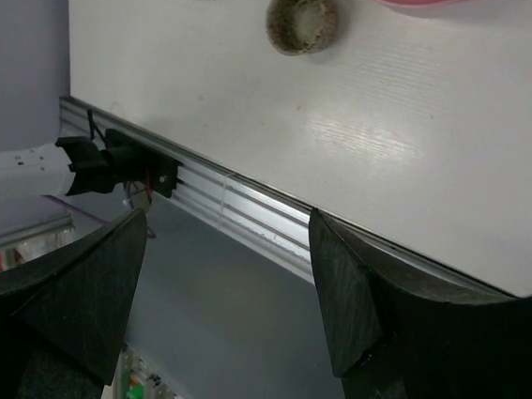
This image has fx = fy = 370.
### How far ahead of your fingertips is the grey-brown dish at [301, 13], counting only the way the gripper faces, in centimeters?
31.6 centimetres.

### Would you say the grey-brown dish at [301, 13] is left or right of the gripper?
Right.

